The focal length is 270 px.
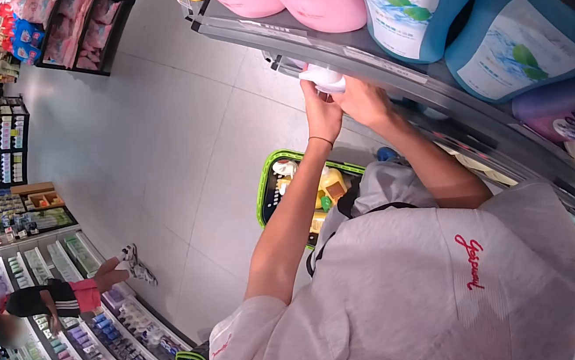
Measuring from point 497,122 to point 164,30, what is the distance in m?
2.23

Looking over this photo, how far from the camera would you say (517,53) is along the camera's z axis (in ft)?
0.38

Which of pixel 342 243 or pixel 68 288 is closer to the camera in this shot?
pixel 342 243

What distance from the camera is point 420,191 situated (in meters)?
0.43

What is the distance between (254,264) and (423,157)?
0.970 ft

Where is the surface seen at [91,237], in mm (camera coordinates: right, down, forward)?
(-2267, 709, 2493)

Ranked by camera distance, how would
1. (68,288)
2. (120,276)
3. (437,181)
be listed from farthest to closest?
(120,276) > (68,288) > (437,181)

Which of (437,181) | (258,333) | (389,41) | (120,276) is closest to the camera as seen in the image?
(389,41)

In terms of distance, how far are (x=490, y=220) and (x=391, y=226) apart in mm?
131

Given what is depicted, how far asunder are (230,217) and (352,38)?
153.6 centimetres

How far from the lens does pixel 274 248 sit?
0.40 m

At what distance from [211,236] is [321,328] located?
165.9cm

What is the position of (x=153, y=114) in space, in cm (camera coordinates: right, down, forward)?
(-107.3, -50.8, 192.0)

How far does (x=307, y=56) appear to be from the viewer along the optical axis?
32.6 cm

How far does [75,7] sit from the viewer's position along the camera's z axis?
1.37m

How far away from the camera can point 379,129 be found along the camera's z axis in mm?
387

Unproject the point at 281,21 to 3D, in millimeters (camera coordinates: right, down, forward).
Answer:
(-9, -217, 326)

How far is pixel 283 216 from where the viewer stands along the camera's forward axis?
1.349ft

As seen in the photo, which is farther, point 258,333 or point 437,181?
point 437,181

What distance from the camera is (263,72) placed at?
1527mm

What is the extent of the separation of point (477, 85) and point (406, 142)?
160 millimetres

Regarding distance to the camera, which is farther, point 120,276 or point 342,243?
point 120,276

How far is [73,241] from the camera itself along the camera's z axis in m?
2.27
